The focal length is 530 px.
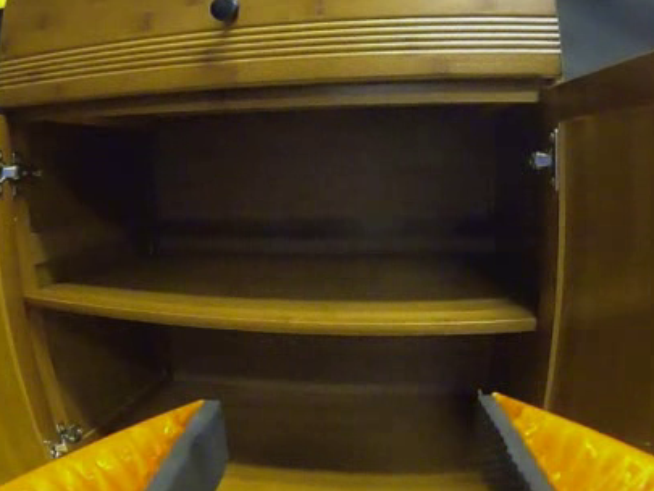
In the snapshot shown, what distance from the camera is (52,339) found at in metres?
0.564

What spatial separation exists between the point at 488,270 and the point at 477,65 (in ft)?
1.209

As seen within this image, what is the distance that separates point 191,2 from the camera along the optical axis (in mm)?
402

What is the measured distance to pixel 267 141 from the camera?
2.702ft

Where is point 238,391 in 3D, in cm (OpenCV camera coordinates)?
(-16.1, 30.6, 90.6)

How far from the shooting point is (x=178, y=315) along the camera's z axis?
492 mm

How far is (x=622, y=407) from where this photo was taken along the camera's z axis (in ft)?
0.988

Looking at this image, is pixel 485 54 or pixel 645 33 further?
pixel 645 33

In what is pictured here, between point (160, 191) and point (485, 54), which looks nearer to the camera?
point (485, 54)

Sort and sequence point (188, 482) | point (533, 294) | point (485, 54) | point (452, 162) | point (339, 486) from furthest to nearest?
point (452, 162) → point (339, 486) → point (533, 294) → point (485, 54) → point (188, 482)

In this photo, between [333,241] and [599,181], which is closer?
[599,181]

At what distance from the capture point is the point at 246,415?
2.678 feet

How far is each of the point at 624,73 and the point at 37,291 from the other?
60.4 cm

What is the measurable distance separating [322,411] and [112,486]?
0.783m

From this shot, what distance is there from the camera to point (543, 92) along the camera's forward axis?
39.8cm

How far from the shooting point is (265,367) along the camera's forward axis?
3.007ft

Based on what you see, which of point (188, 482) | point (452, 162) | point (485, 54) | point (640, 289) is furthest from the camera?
point (452, 162)

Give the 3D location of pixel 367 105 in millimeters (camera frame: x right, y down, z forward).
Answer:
(35, -135, 427)

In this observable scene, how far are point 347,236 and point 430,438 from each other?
391 millimetres

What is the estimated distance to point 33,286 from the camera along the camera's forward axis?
523 millimetres

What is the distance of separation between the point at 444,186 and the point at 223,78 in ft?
1.646

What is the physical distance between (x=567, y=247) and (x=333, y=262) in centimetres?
39.9

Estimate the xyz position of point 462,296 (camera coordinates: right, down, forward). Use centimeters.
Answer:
(14.8, 6.6, 55.6)
